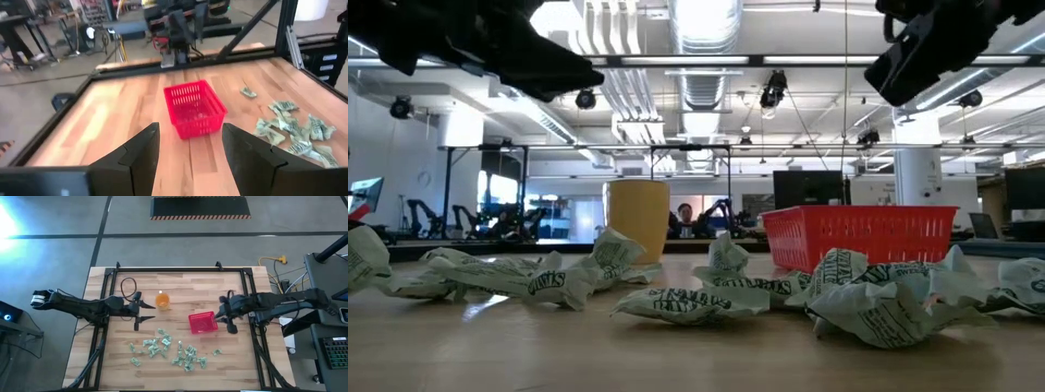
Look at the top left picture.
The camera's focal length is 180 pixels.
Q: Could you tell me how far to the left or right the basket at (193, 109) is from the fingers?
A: It's 3.6 centimetres right.
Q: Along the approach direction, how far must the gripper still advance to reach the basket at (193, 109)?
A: 32.2 centimetres from the fingertips.
